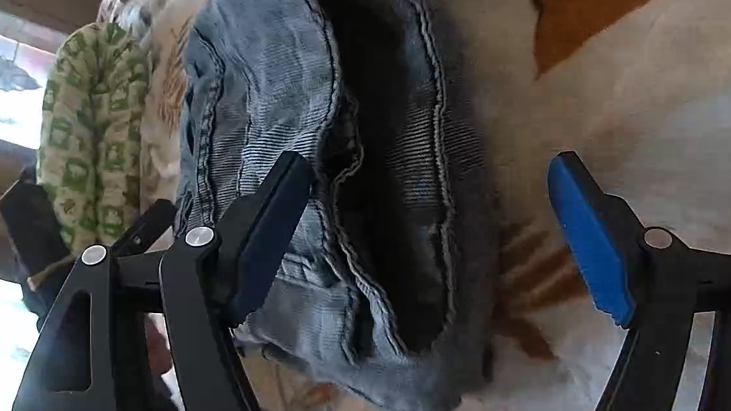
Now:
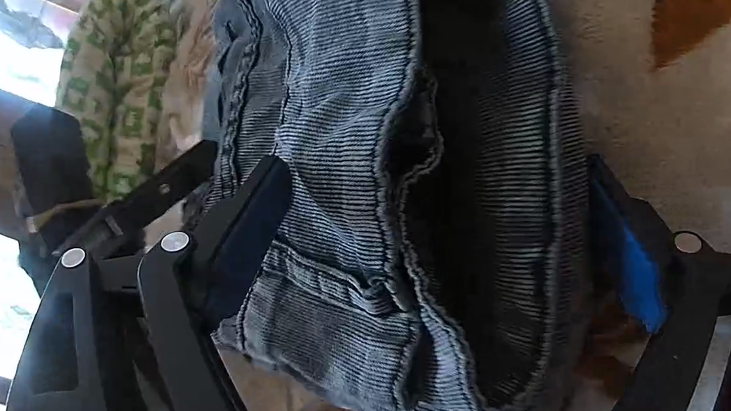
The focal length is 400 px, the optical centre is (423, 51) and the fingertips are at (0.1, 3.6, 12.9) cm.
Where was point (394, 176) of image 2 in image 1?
[329, 178]
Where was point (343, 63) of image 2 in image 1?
[287, 94]
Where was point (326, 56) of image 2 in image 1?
[274, 89]
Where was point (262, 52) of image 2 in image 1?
[226, 87]
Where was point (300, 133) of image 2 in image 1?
[260, 150]
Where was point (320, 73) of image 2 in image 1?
[271, 103]
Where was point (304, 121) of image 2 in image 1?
[262, 141]
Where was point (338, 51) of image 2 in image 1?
[282, 85]
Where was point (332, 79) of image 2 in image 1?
[280, 107]
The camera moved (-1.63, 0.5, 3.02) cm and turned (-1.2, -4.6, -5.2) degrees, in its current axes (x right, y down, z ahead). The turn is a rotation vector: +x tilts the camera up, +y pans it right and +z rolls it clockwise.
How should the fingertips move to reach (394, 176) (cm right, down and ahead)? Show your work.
Same point in image 1: (329, 178)
Lens distortion: too large to triangulate
Estimated depth ≈ 9.1 cm
Right of the camera = (x - centre x) · depth / focal length = (394 - 423) · 9.1 / 400 = -0.7 cm
Down from the camera = (y - centre y) · depth / focal length = (176 - 51) · 9.1 / 400 = 2.8 cm
Offset = (right, down, depth) - fingertips = (-0.7, 2.8, 9.1) - (0.1, 3.6, 12.9) = (-0.8, -0.8, -3.8) cm
Between the fingers? maybe
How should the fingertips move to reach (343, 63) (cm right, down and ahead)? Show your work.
Same point in image 1: (287, 94)
Lens distortion: too large to triangulate
Estimated depth ≈ 11.0 cm
Right of the camera = (x - centre x) · depth / focal length = (343 - 423) · 11.0 / 400 = -2.2 cm
Down from the camera = (y - centre y) · depth / focal length = (63 - 51) · 11.0 / 400 = 0.3 cm
Offset = (right, down, depth) - fingertips = (-2.2, 0.3, 11.0) - (0.1, 3.6, 12.9) = (-2.3, -3.3, -1.9) cm
Between the fingers? no
